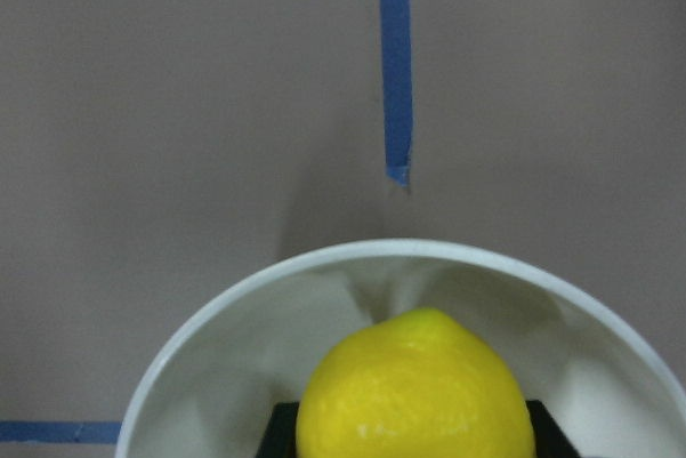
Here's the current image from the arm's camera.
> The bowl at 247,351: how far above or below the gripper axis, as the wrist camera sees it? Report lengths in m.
Up 0.018 m.
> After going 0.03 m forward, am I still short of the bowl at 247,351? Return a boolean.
False
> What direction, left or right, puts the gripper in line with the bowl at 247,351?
Left.
